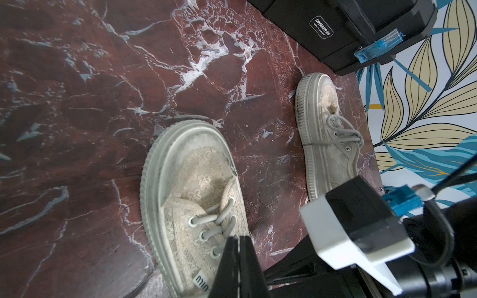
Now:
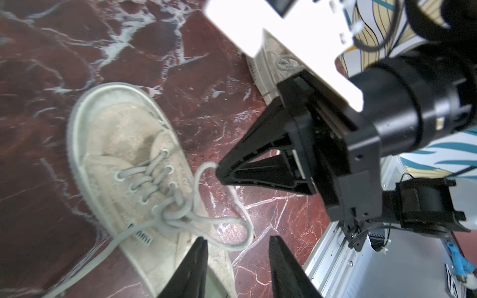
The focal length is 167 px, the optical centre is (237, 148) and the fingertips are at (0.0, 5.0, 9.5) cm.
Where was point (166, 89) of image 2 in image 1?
[227, 123]
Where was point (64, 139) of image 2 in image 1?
[138, 166]
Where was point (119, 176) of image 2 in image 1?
[192, 221]
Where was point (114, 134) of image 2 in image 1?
[191, 174]
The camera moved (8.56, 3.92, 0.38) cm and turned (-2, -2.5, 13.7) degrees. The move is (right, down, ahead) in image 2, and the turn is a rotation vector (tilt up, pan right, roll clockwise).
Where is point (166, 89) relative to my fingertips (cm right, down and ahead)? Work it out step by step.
Same point in image 1: (227, 123)
Lens distortion: small
Without the rotation = (227, 123) rotated by (2, 2.5, -13.7) degrees = (228, 119)
Parallax in x = 228 - 166 = 62 px
Pixels from centre = 228 - 237 = -9 px
Depth = (focal length · move right - pixels from centre · move ahead) / parallax = (167 · 8.56 - (-9) · 0.38) / 62 = (1429.52 - (-3.42)) / 62 = 1432.94 / 62 = 23.1 cm
Right of the camera ≈ -9.8 cm
Down from the camera ≈ -7.6 cm
From the fingertips = (right, down, depth) - fingertips = (-9.8, -7.6, 23.1) - (0.0, 5.0, 9.5) = (-9.8, -12.6, 13.6) cm
Between the fingers? no
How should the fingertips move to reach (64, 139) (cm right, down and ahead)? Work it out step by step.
Same point in image 1: (138, 166)
Lens distortion: small
Without the rotation = (138, 166) rotated by (2, 2.5, -13.7) degrees = (154, 181)
Parallax in x = 154 - 64 = 90 px
Pixels from centre = 154 - 237 = -83 px
Depth = (focal length · move right - pixels from centre · move ahead) / parallax = (167 · 8.56 - (-83) · 0.38) / 90 = (1429.52 - (-31.54)) / 90 = 1461.06 / 90 = 16.2 cm
Right of the camera = (x - centre x) · depth / focal length = (64 - 237) · 16.2 / 167 = -16.8 cm
Down from the camera = (y - centre y) · depth / focal length = (139 - 148) · 16.2 / 167 = -0.9 cm
From the fingertips = (right, down, depth) - fingertips = (-16.8, -0.9, 16.2) - (0.0, 5.0, 9.5) = (-16.8, -5.9, 6.7) cm
Between the fingers? no
